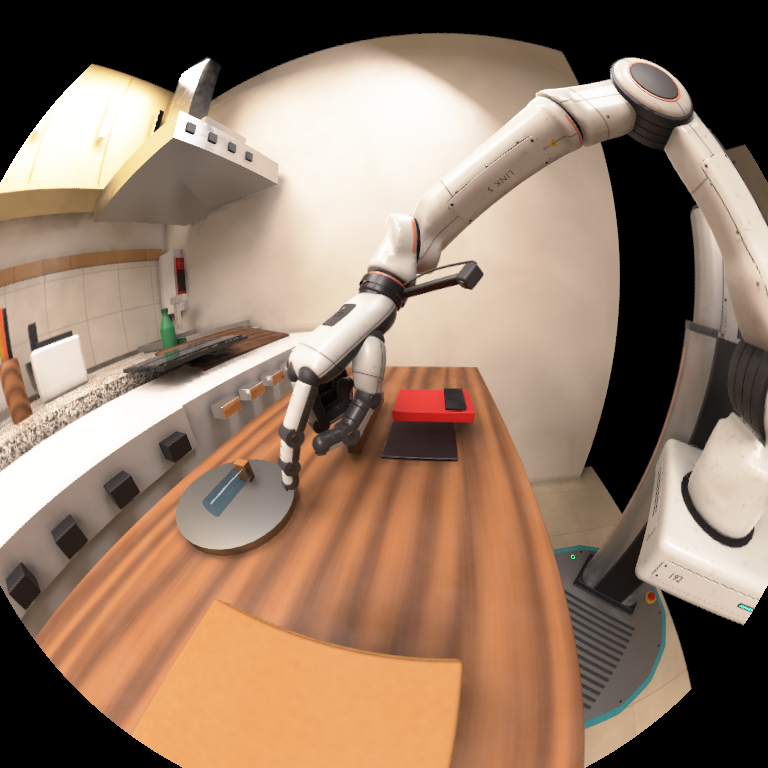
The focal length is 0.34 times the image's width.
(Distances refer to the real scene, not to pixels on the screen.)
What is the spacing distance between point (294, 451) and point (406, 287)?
0.783 ft

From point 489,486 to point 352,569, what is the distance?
190 millimetres

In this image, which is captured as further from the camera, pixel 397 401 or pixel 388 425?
pixel 388 425

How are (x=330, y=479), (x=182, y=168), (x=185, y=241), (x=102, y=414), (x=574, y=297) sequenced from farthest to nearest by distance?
(x=185, y=241) → (x=574, y=297) → (x=182, y=168) → (x=102, y=414) → (x=330, y=479)

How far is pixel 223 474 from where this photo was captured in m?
0.310

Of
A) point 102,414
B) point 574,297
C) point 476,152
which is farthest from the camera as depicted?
point 574,297

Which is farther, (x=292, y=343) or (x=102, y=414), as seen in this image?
(x=292, y=343)

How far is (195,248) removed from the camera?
1127 mm

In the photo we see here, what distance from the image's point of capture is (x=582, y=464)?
1.159 meters

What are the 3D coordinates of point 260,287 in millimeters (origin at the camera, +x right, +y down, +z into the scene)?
(-620, -484, 1150)

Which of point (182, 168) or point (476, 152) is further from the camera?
point (182, 168)

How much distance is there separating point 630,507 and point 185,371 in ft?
4.251

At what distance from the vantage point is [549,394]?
107.3cm

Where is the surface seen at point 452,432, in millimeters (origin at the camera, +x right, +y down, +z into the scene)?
(111, 79, 410)

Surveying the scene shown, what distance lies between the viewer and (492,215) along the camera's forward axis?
0.858 m

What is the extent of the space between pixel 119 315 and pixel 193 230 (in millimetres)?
671

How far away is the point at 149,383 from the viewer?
1.905 feet

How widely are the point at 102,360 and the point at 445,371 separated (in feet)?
5.605

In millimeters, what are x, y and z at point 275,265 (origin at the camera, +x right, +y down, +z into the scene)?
(-523, -572, 1098)

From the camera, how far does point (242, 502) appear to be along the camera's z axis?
0.262 m

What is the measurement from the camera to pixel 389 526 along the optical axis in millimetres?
249

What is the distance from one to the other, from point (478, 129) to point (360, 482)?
138.0cm

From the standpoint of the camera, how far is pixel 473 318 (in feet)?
3.385
